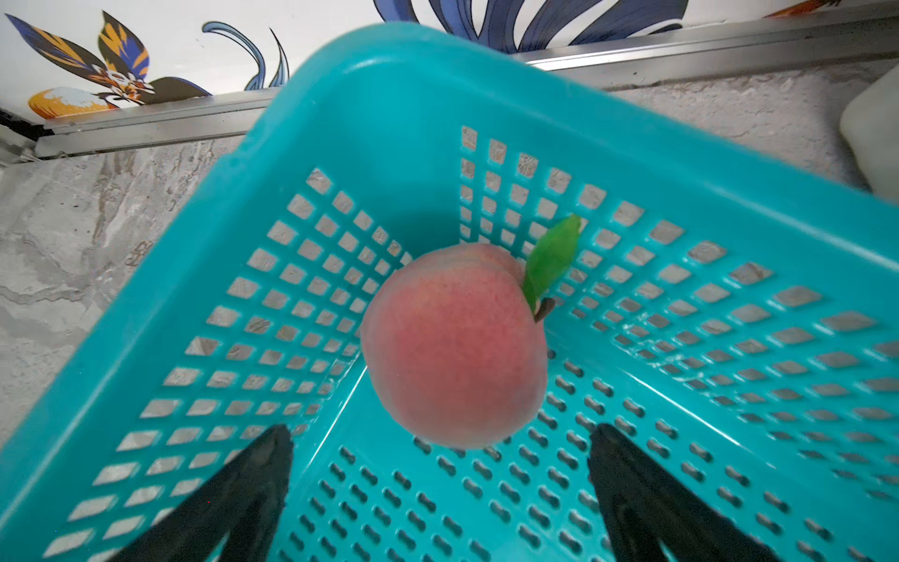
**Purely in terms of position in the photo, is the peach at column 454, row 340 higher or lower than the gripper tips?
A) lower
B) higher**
B

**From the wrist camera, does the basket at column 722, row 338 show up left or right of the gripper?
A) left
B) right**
B

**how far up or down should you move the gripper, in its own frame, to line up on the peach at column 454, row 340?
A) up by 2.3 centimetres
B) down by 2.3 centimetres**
A

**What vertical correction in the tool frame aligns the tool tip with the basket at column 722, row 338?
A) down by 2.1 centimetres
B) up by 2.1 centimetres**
B

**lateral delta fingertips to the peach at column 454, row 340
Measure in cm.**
Right by 0.4 centimetres

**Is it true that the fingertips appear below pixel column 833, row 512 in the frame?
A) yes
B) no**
B

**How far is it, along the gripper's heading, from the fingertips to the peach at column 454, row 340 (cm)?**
1.7 centimetres

